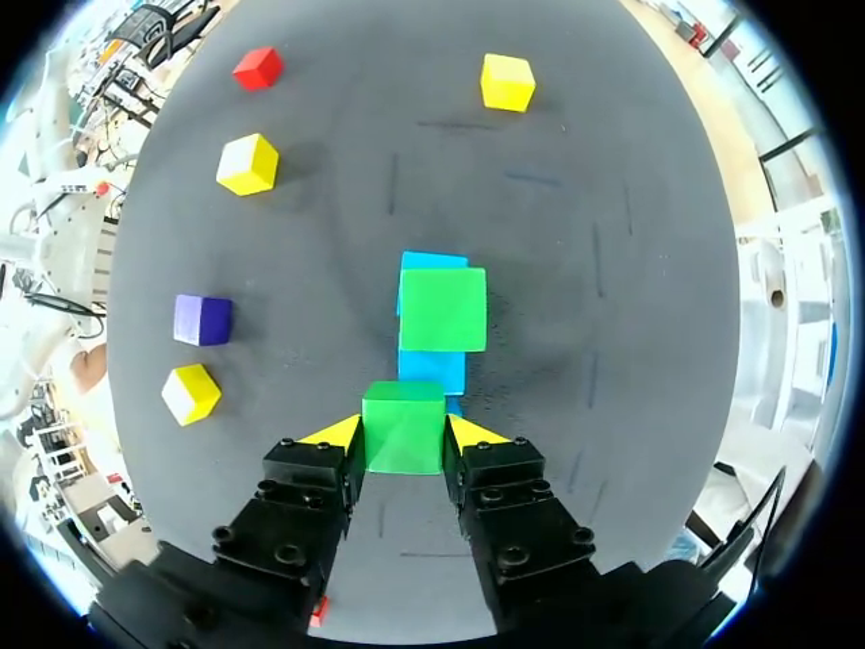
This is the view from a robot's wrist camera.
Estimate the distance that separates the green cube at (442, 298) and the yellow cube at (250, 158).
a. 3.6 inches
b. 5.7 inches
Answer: b
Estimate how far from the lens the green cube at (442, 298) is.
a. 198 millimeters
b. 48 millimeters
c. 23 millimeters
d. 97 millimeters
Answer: d
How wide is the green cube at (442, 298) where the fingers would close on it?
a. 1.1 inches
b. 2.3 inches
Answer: a
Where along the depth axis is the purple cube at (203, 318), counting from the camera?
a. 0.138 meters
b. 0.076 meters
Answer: a
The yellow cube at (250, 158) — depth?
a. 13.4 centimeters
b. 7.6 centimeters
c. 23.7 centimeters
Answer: a
